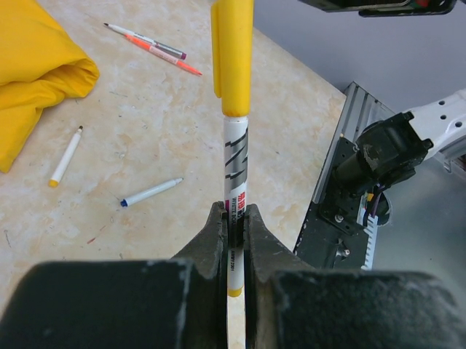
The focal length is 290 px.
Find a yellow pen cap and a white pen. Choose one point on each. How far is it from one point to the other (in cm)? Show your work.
Yellow pen cap: pixel (231, 14), depth ~ 9.0 cm
White pen: pixel (136, 198), depth ~ 33.8 cm
Offset in the image plane ~ 14.2 cm
Depth offset = 33.8 - 9.0 = 24.8 cm
Straight-line distance = sqrt(offset in the image plane**2 + depth offset**2) = sqrt(14.2**2 + 24.8**2) = 28.6 cm
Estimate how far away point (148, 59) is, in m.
0.46
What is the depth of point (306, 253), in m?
0.41
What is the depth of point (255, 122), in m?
0.49
